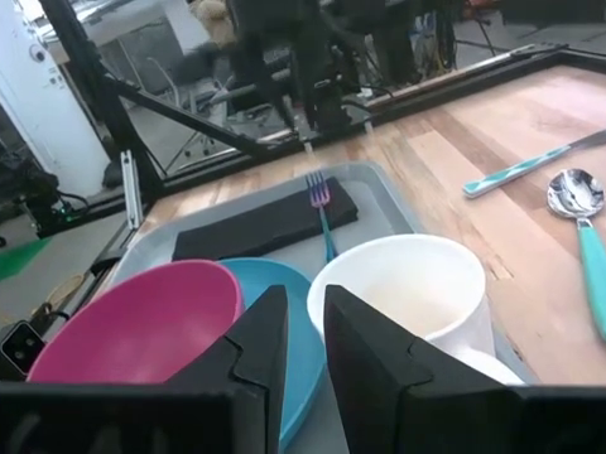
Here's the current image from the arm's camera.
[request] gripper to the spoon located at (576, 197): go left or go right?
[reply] Pretty sure it's right.
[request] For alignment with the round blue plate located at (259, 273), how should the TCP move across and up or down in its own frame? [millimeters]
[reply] The in-plane displacement from the gripper axis to the round blue plate located at (259, 273) amounts to 16 millimeters to the left and 120 millimeters down.
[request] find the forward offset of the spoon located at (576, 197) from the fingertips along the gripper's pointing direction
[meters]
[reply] Something like 0.24 meters.
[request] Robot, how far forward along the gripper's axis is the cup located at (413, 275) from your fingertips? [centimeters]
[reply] About 12 centimeters, forward only.
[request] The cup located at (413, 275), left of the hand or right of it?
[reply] Right.
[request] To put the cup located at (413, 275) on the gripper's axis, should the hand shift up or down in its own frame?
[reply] In the gripper's frame, the vertical direction toward the cup located at (413, 275) is down.
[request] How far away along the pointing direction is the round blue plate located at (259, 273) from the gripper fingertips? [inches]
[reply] Estimated 10 inches.
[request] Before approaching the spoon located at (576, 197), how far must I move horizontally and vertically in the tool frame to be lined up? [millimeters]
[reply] To center the spoon located at (576, 197) on the tool axis, the gripper moves 253 millimeters to the right and 40 millimeters down.
